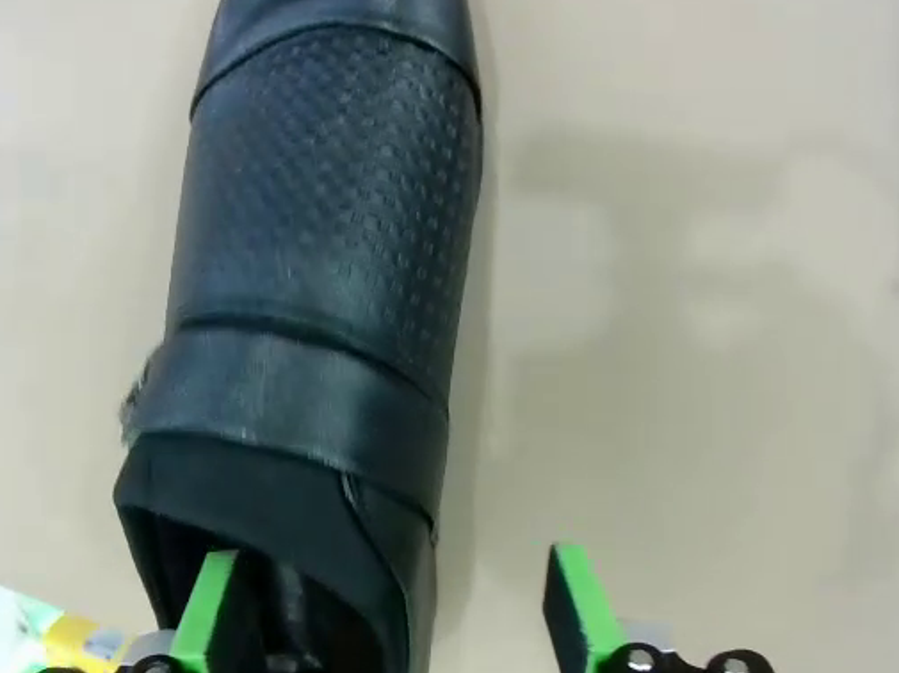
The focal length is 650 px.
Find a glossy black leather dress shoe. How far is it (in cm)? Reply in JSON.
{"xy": [287, 422], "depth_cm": 12.1}
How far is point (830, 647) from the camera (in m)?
0.196
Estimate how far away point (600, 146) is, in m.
0.172
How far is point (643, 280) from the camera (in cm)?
18.0
